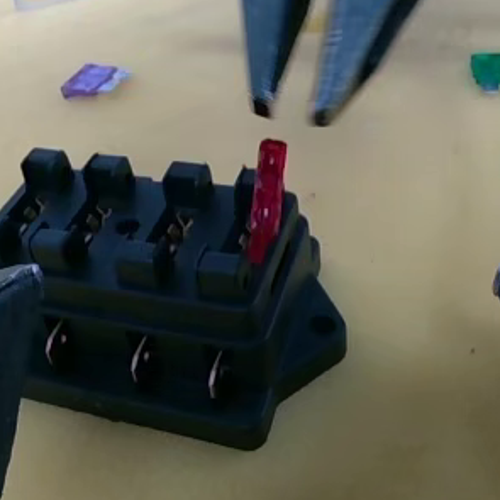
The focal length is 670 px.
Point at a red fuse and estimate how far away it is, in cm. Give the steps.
Position in the image: (266, 194)
Endpoints: (260, 265), (274, 139)
Size in pixels = sqrt((274 - 260)^2 + (265 - 139)^2) = 127 px
Real size ≈ 2.3 cm
Distance = focal length * real size / size in pixels = 670 * 2.3 / 127 = 12.1 cm
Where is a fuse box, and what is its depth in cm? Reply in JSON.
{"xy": [146, 304], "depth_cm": 12.4}
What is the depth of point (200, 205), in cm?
13.8
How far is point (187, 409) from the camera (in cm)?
12.5
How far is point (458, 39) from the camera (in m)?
0.23
